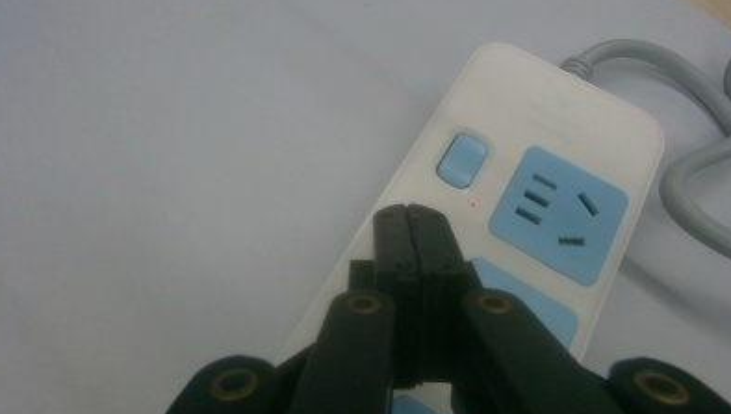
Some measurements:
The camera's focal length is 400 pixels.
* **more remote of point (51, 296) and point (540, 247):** Point (51, 296).
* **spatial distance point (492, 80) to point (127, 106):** 5.5 inches.
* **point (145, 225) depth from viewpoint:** 5.7 inches.
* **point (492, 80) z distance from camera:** 5.4 inches.
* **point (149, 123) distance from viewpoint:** 6.3 inches.
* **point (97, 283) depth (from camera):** 5.5 inches.
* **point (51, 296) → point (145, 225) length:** 1.5 inches.
